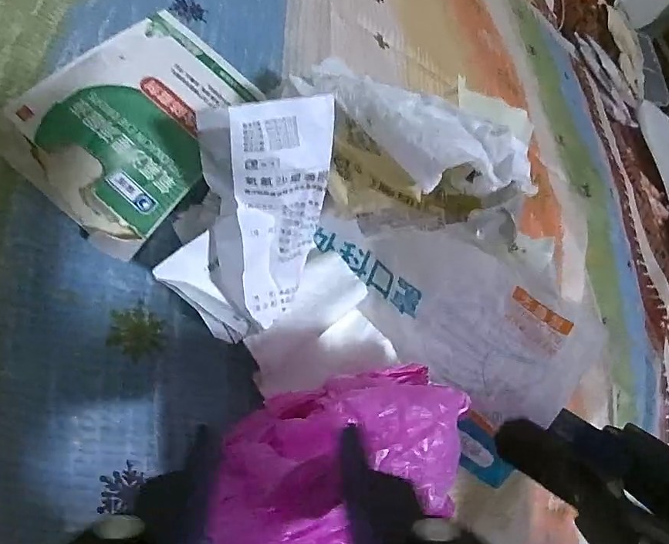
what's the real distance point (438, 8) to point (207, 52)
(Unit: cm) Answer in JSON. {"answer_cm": 33.3}
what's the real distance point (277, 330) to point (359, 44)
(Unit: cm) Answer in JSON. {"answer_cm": 22.2}
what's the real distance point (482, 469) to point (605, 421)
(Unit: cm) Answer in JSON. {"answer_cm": 27.9}
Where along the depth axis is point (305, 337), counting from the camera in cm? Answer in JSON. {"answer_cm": 18.6}
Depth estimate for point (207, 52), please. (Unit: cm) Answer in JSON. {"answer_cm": 18.9}
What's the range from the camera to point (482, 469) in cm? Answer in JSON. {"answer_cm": 19.9}
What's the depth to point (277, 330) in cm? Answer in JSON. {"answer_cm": 17.7}
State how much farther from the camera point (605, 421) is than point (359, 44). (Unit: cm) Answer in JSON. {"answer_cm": 9.0}
